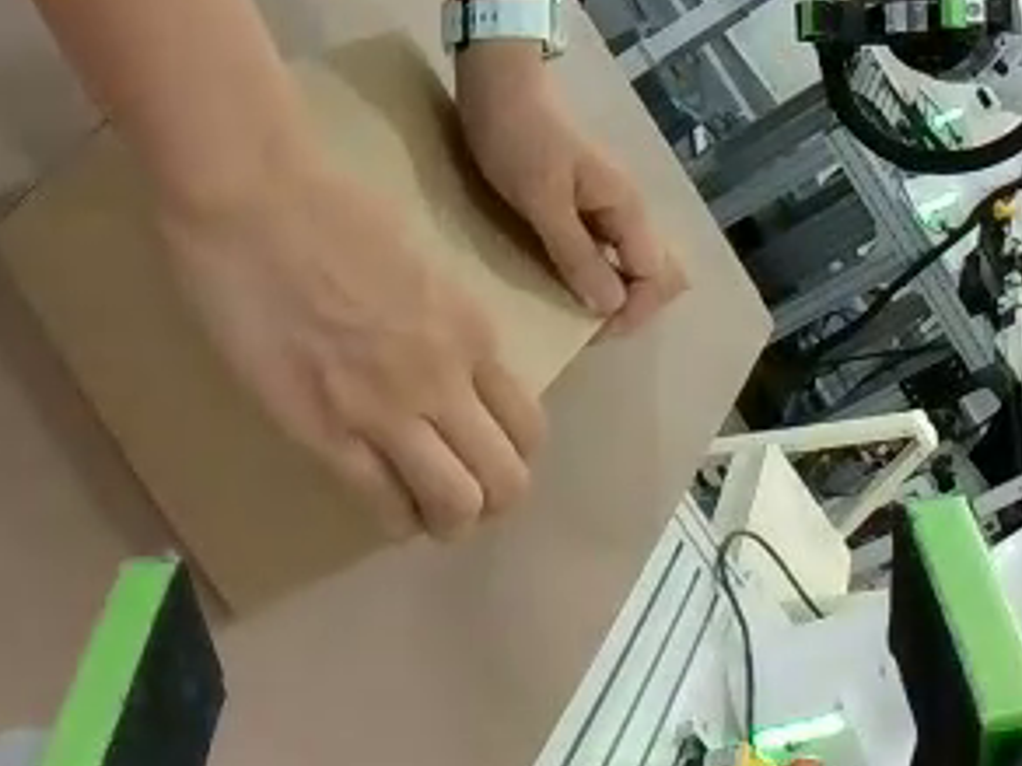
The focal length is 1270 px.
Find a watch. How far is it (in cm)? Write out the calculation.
Position in the image: (498, 22)
Edge pixels: (442, 22), (561, 22)
Size in the image = 561 - 442 = 119 px
Real size ≈ 6.1 cm
Depth = focal length · real size / size in the image = 1270 · 6.1 / 119 = 65.1 cm
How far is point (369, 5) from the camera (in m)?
0.805
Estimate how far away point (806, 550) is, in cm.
140.0
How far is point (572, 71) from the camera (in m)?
1.024
